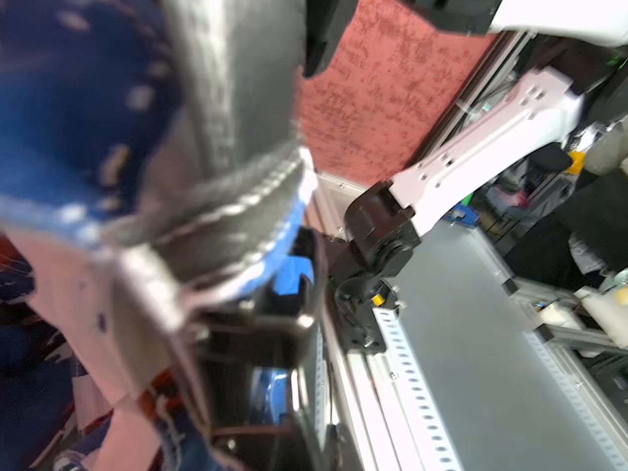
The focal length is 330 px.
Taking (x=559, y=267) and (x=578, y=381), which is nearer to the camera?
(x=578, y=381)

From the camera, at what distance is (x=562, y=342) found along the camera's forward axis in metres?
0.695

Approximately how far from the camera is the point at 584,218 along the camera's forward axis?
102.1cm

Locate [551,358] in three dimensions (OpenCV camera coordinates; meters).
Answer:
(0.454, 0.223, 0.645)

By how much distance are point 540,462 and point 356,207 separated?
0.404 meters

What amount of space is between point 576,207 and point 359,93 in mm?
825

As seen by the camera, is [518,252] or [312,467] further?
[518,252]

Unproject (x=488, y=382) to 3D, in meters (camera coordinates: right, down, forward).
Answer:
(0.264, 0.211, 0.505)

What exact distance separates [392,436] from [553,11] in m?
0.384

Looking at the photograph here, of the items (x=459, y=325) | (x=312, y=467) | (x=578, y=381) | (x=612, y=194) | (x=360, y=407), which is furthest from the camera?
(x=612, y=194)

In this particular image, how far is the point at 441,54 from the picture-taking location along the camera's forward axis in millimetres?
645

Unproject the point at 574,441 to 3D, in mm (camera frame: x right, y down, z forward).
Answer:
(396, 295, 505)

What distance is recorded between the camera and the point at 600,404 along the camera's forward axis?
61.3 cm

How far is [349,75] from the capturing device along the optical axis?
0.626 m

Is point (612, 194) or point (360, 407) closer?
point (360, 407)

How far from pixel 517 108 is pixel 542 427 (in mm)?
433

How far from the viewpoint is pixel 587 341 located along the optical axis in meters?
0.733

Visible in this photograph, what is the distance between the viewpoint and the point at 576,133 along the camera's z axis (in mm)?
354

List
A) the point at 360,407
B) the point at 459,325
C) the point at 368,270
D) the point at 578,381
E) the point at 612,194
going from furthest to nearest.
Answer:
the point at 612,194 > the point at 578,381 > the point at 459,325 > the point at 368,270 > the point at 360,407

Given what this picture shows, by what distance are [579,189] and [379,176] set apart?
742 millimetres

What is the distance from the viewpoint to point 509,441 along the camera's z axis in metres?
0.439

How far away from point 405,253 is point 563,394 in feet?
1.460

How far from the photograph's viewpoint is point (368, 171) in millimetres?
777
